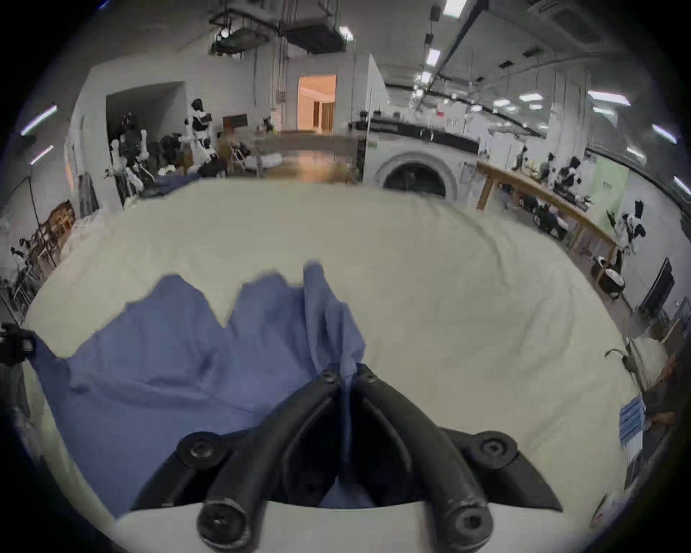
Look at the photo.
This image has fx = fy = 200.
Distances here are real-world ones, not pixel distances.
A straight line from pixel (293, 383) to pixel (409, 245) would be 31.4 centimetres long.
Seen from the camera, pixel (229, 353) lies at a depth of 15.1 centimetres.
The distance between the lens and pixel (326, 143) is 104.3 centimetres.
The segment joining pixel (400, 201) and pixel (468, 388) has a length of 53.3 centimetres.
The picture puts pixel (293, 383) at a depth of 14.3 centimetres.
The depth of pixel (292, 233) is 38.5 centimetres.
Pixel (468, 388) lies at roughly 17.2 centimetres from the camera.
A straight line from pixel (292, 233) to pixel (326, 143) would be 96.2 centimetres long.
